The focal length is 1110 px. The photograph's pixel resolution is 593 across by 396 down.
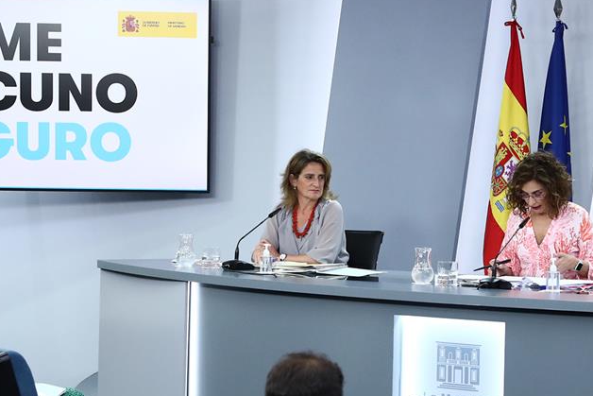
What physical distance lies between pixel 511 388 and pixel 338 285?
0.84m

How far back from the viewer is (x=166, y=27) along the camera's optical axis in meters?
7.54

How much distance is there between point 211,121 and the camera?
7766 mm

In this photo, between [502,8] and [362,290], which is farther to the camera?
[502,8]

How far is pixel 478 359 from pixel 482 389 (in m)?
0.12

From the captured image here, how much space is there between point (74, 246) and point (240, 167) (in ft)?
4.42

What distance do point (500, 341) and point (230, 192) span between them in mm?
3765

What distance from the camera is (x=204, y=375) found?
5.22 meters

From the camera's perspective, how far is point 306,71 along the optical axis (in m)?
7.75

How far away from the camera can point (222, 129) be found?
25.8 ft

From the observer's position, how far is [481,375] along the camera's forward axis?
4.41 m

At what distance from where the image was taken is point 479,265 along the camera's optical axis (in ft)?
24.0

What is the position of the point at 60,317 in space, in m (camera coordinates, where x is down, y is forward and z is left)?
(0.85, 8.11, 1.68)

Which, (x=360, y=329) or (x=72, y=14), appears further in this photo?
(x=72, y=14)

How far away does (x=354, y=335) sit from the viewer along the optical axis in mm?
4658

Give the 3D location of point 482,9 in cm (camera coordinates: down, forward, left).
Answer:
(-121, 716, -120)

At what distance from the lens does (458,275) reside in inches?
189

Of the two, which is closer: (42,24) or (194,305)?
(194,305)

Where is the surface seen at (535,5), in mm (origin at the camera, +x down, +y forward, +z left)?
(-1247, 7162, -1547)

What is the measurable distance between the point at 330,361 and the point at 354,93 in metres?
5.25

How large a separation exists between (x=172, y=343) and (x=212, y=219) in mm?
2564
